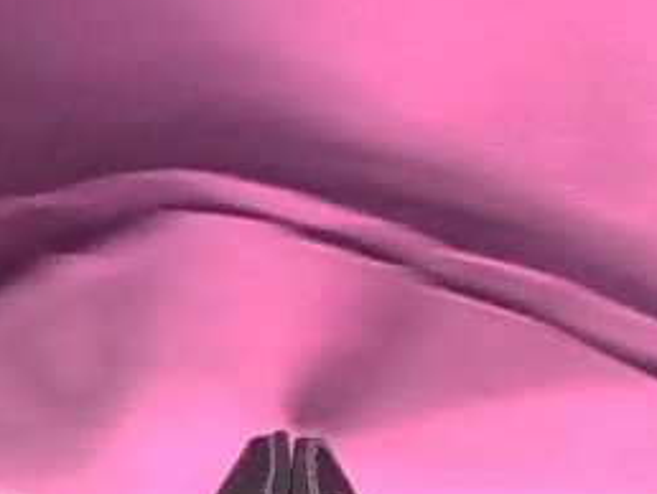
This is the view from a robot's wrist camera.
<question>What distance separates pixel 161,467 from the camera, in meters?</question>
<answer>0.168 m</answer>
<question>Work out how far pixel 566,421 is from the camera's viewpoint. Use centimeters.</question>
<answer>16.0 cm</answer>
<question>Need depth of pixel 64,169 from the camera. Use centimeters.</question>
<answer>14.3 cm</answer>
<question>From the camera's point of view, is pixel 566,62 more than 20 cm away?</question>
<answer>no</answer>
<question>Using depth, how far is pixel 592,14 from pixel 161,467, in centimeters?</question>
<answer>9.9 cm</answer>
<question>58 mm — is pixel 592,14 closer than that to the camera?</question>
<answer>no</answer>
